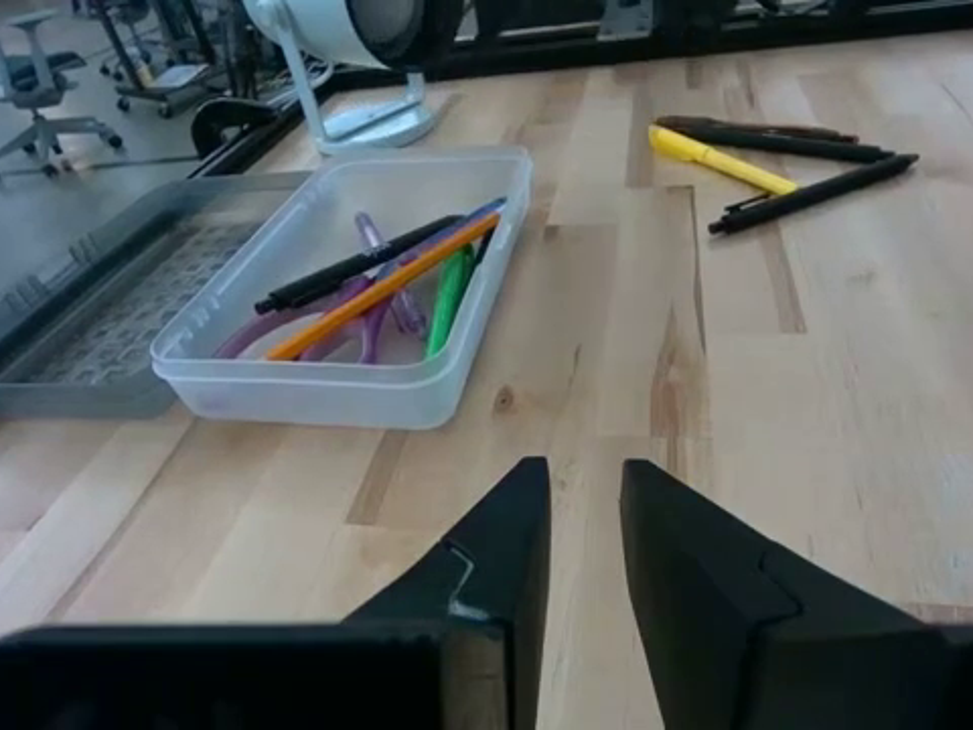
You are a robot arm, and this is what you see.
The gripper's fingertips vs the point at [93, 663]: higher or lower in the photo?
Higher

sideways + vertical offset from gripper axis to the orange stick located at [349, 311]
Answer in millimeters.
Left: 90 millimeters and down: 21 millimeters

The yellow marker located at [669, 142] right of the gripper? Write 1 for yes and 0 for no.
1

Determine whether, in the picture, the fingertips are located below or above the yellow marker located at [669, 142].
Below

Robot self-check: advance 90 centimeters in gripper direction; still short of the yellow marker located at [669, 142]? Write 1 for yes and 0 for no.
0

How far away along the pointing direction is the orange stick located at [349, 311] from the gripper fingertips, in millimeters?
Approx. 193 millimeters

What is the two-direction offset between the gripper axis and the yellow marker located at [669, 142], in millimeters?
Right: 87 millimeters and up: 49 millimeters

